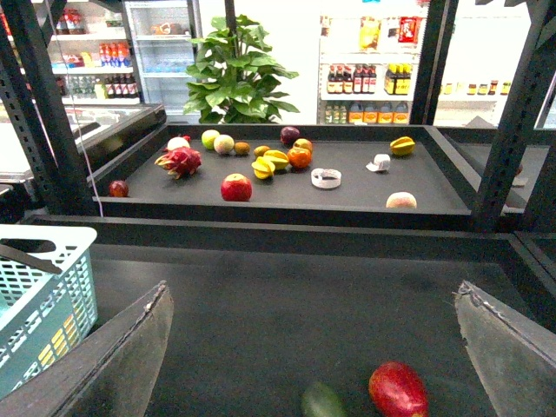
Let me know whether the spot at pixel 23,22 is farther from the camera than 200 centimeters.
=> no
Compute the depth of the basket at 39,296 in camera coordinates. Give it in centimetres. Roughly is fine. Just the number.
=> 46
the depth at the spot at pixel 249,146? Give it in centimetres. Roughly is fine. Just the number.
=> 144
